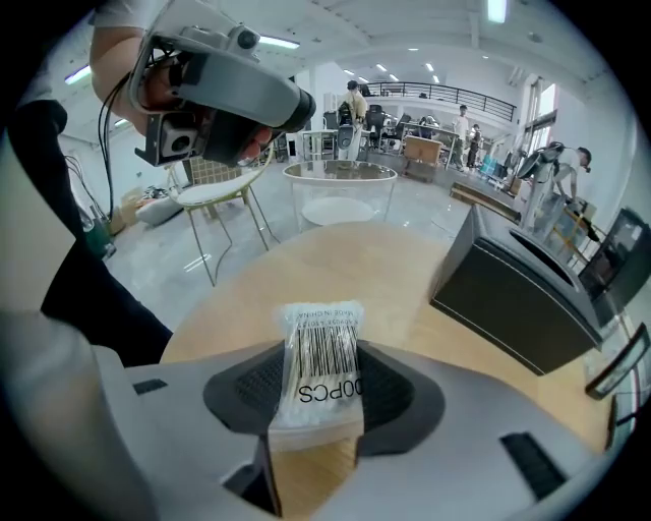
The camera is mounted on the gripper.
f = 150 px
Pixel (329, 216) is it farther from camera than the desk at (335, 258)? yes
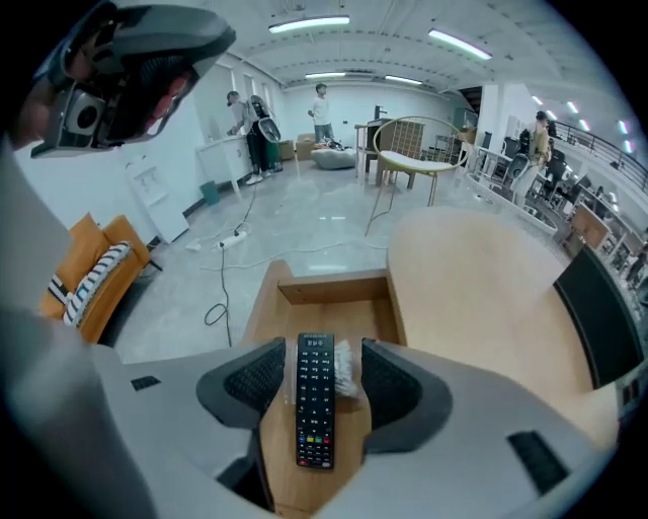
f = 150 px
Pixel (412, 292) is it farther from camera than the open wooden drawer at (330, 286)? no
